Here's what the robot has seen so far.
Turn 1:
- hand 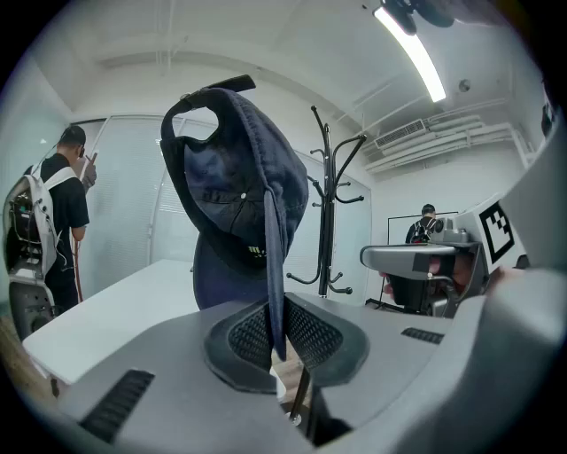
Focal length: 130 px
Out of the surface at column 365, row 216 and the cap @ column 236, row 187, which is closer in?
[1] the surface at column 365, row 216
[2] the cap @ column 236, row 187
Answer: [2] the cap @ column 236, row 187
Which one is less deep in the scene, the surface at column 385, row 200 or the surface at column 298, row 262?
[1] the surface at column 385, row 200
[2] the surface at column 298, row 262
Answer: [2] the surface at column 298, row 262
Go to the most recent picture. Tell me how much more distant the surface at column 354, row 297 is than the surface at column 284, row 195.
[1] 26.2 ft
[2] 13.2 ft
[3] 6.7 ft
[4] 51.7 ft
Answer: [3] 6.7 ft
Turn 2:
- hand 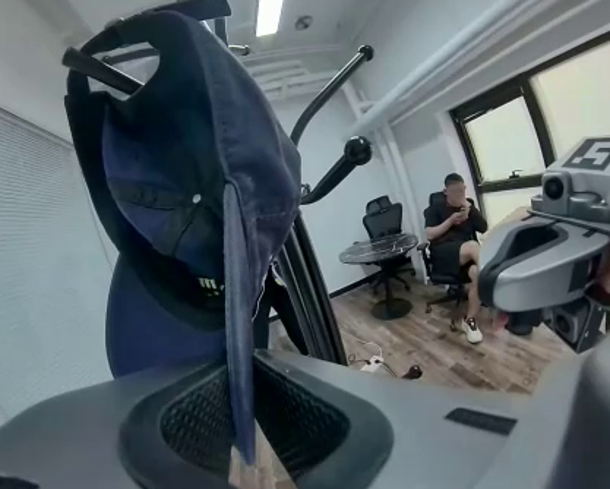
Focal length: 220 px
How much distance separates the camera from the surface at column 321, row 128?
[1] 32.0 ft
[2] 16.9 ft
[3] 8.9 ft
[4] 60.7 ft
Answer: [3] 8.9 ft
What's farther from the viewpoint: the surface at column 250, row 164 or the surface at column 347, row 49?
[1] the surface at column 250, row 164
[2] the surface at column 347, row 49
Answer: [2] the surface at column 347, row 49
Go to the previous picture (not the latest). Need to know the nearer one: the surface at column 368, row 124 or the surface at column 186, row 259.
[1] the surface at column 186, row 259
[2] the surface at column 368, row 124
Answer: [1] the surface at column 186, row 259
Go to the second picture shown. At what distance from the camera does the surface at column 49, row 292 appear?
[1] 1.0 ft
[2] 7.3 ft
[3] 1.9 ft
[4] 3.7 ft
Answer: [3] 1.9 ft
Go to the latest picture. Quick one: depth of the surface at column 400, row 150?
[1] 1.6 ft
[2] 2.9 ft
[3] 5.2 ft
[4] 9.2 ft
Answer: [4] 9.2 ft
